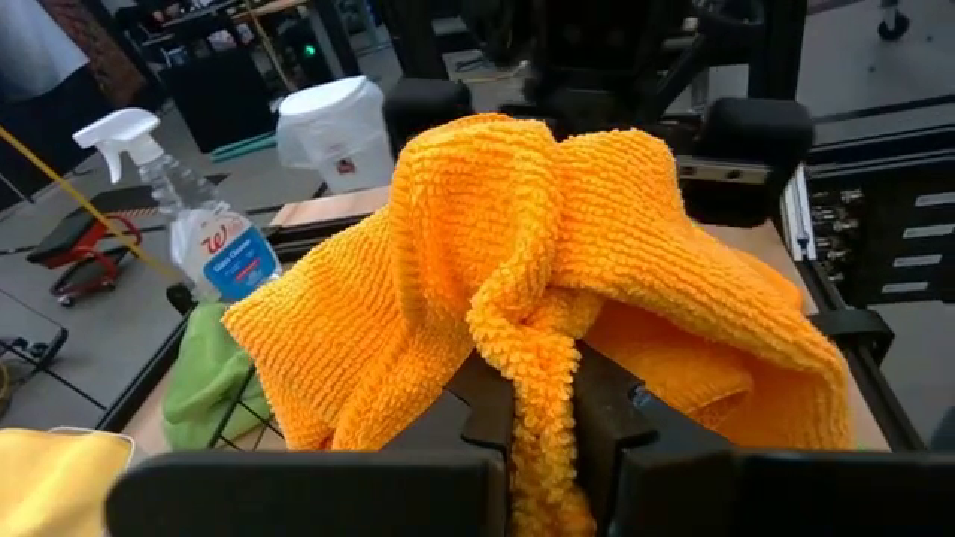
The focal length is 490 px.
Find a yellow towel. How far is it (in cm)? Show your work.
Location: (531, 248)
Edges: (459, 121), (573, 459)
Size in pixels = sqrt((573 - 459)^2 + (459 - 121)^2) = 357 px
Real size ≈ 6.6 cm
Depth = focal length * real size / size in pixels = 490 * 6.6 / 357 = 9.1 cm
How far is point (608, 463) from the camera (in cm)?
6.2
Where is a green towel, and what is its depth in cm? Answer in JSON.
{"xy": [211, 370], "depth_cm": 49.0}
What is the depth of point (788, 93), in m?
0.477
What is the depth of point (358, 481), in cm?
3.4
